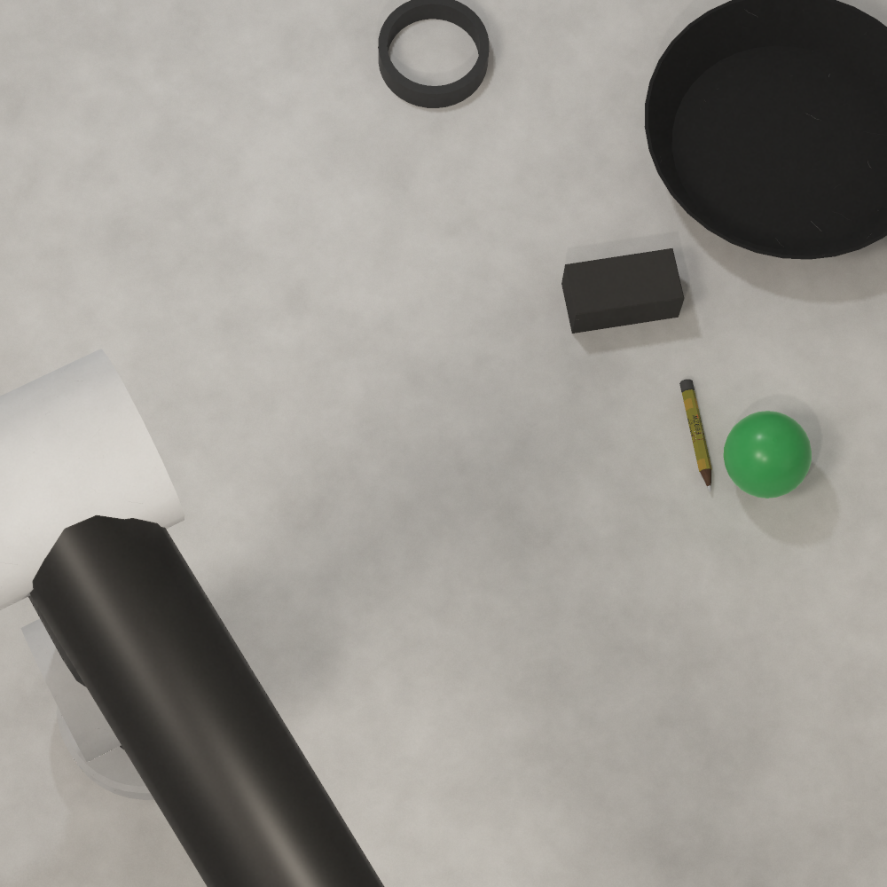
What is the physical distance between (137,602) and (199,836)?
0.406 ft

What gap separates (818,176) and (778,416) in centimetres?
24.1

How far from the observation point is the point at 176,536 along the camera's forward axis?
67.37 inches

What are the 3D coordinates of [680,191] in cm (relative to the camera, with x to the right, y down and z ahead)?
(19.0, -20.2, 179.7)

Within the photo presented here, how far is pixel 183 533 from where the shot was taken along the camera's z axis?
1712 mm

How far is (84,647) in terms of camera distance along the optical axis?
1.152m

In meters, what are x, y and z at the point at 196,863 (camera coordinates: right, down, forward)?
(-0.128, 0.217, 1.160)

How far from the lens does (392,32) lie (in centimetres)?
184.7

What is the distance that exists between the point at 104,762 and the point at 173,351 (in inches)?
13.27

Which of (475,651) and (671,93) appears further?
(671,93)

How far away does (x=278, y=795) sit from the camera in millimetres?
1143

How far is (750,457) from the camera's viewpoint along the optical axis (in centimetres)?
168.1

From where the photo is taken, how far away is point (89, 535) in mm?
1147

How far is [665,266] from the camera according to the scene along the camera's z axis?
5.754ft

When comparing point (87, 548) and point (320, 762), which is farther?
point (320, 762)

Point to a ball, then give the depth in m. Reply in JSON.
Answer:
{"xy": [767, 454], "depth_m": 1.677}

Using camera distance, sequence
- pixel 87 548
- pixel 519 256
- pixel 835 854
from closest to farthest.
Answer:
pixel 87 548, pixel 835 854, pixel 519 256

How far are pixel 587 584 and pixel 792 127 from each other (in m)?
0.427
